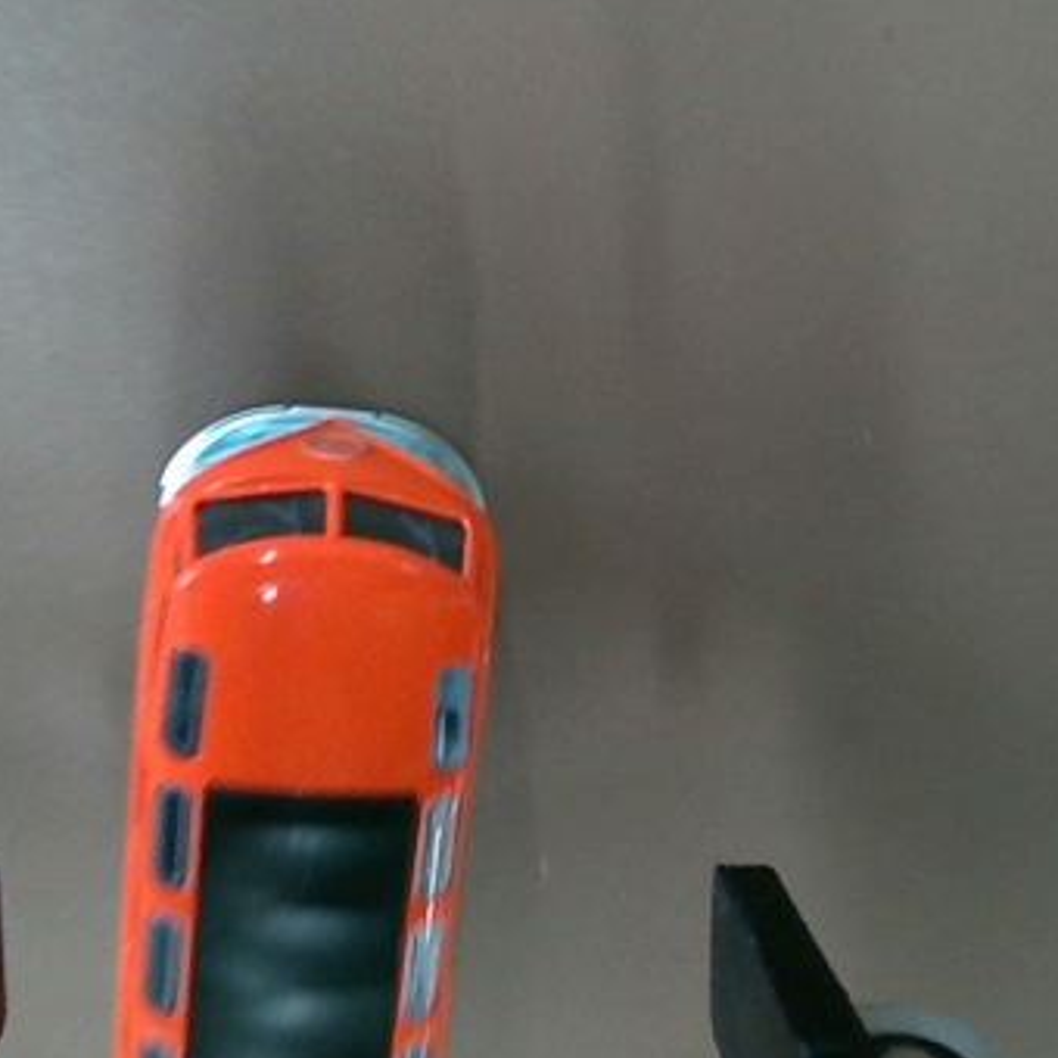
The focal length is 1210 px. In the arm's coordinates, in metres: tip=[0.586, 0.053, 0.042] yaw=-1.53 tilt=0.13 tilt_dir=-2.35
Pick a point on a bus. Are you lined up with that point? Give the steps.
Bus: pixel (306, 844)
Spot straight below the gripper: (360, 889)
Gap right in the picture ≈ -0.007 m
Gap up in the picture ≈ 0.010 m
Picture right, in the arm's axes = (cos(yaw), sin(yaw)) = (cos(-1.53), sin(-1.53)) = (0.041, -0.999)
Picture up, in the arm's axes = (-sin(yaw), cos(yaw)) = (0.999, 0.041)
Move = gap right × picture right + gap up × picture up = -0.007 × (0.041, -0.999) + 0.010 × (0.999, 0.041) = (0.010, 0.007) m
New position = tip + move = (0.586, 0.053) + (0.010, 0.007) = (0.596, 0.060) m
Distance to move = √(0.010² + 0.007²) = 0.012 m
Lined up (within 0.02 m)? 0.012 < 0.02, so yes
